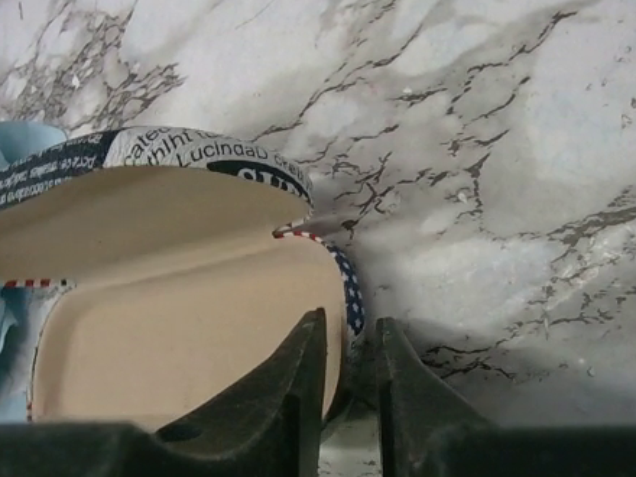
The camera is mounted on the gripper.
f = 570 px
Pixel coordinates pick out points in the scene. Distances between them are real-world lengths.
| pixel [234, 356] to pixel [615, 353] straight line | 110 millimeters. |
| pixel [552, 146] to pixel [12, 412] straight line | 301 millimeters. |
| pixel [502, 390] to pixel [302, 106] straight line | 106 millimeters. |
